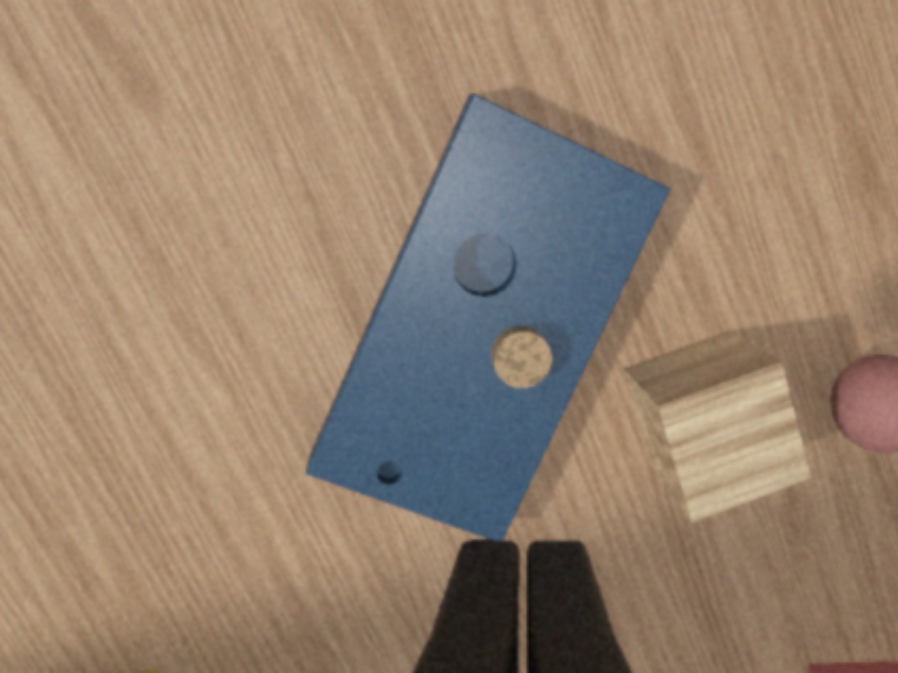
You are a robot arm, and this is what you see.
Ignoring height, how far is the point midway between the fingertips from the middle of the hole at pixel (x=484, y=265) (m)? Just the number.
0.034
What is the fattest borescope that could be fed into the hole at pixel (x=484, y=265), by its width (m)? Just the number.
0.018
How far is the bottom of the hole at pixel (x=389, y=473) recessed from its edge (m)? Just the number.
0.005
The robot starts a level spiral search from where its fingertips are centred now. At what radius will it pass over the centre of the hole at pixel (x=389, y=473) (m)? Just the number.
0.034
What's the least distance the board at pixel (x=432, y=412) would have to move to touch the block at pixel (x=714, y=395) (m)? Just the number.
0.016
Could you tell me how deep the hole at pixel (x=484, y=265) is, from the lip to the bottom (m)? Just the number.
0.008
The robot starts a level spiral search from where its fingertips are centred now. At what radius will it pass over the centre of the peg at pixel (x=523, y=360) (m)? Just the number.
0.018
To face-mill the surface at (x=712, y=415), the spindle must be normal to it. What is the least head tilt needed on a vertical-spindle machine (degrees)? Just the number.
0
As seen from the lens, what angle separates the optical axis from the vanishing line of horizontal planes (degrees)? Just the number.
75
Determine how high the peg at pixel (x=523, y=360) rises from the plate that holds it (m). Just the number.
0.007
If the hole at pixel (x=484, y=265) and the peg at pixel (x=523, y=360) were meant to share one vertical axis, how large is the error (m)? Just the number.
0.028
